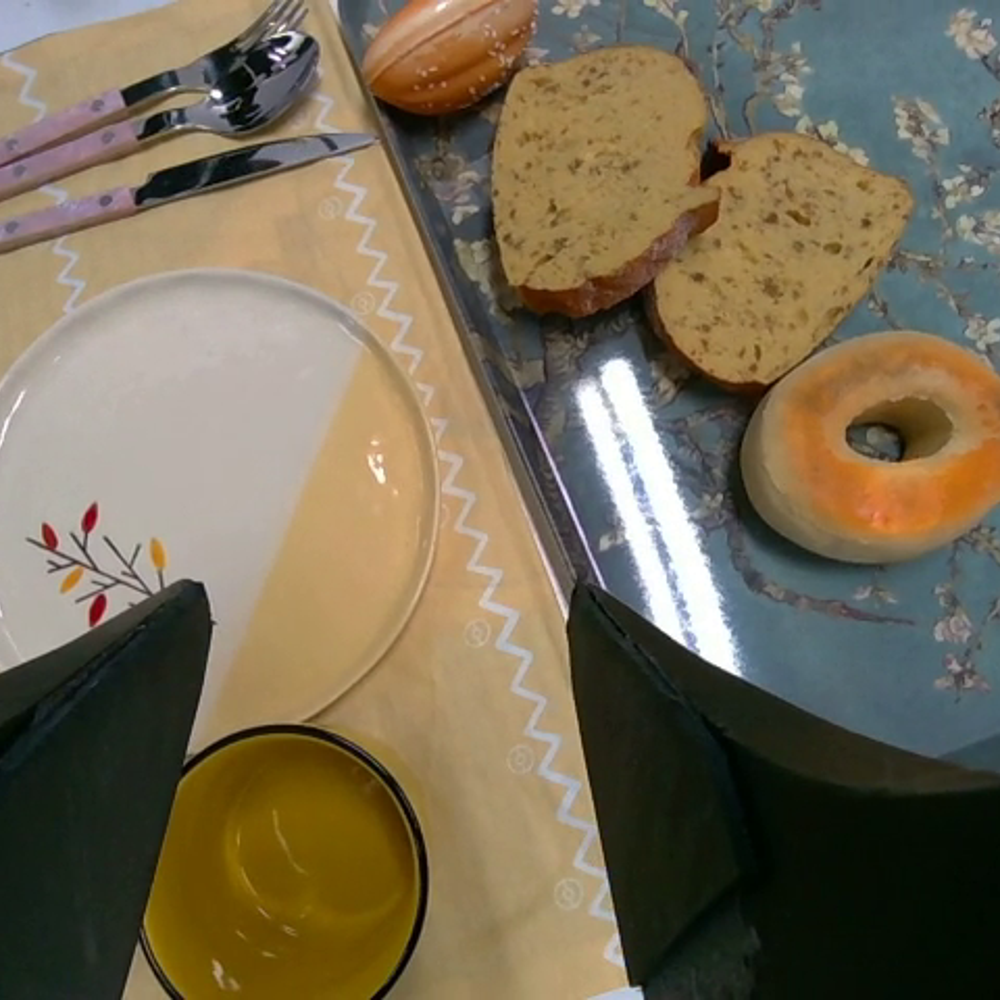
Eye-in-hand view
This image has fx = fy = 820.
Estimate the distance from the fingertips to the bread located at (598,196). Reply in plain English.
Distance from the claw tips to the bread located at (598,196) is estimated at 235 millimetres.
